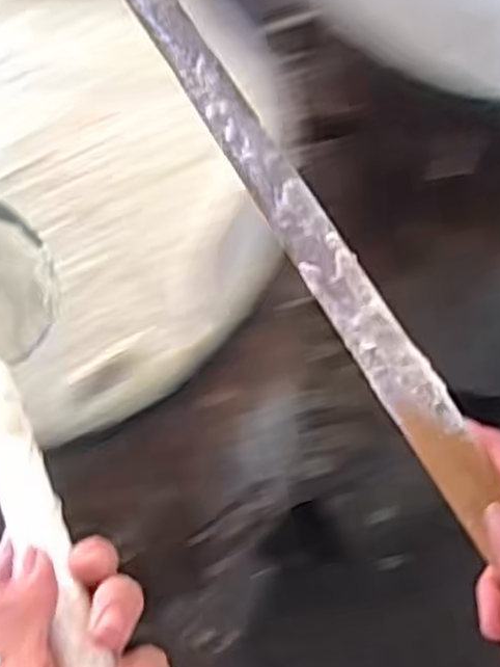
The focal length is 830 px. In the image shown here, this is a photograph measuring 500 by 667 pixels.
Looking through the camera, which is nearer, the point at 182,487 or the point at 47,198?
the point at 47,198

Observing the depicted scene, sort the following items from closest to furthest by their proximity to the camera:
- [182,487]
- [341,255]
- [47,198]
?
[341,255]
[47,198]
[182,487]

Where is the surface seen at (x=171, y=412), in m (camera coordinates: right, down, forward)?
(-0.054, 0.055, 0.567)

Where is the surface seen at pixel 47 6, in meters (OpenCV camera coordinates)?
(-0.140, -0.217, 0.616)

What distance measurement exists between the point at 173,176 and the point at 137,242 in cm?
5.2

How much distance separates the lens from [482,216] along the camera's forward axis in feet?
2.377

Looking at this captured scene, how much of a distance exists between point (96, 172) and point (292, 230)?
227mm

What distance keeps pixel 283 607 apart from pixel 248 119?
3.328ft

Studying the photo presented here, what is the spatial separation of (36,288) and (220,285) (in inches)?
5.37

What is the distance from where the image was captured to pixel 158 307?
0.507 meters

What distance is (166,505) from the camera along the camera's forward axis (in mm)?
669

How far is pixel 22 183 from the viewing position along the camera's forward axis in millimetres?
553

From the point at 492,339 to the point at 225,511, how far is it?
1.049 feet

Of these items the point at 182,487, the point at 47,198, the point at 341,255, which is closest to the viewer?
the point at 341,255

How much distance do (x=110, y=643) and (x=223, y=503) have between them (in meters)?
0.524

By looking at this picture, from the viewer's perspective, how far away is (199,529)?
772 millimetres

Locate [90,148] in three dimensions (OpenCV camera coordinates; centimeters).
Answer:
(-10.4, -11.6, 56.7)

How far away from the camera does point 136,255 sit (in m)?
0.525

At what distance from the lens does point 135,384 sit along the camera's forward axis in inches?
19.21

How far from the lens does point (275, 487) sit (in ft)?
2.753

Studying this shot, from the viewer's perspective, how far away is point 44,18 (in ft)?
2.010
